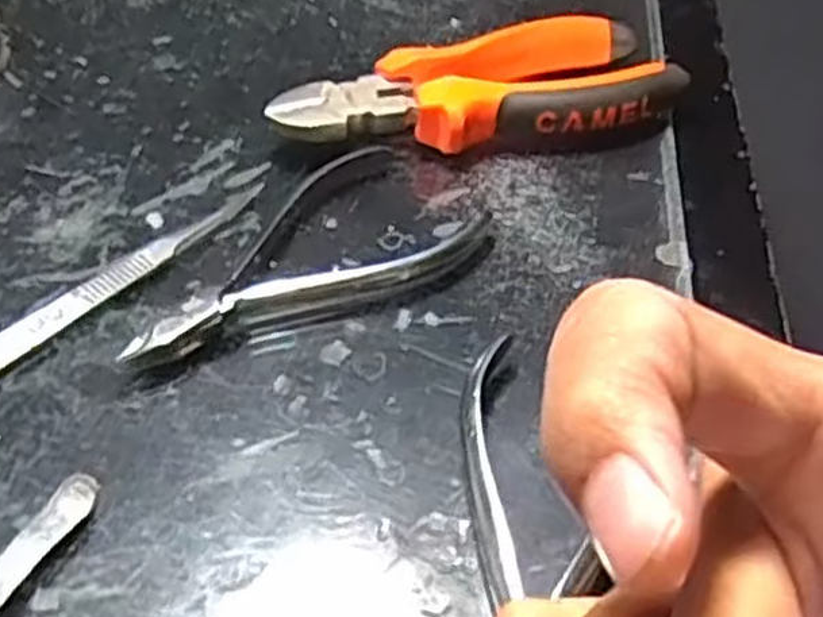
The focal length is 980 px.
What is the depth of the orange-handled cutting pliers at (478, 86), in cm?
36.9
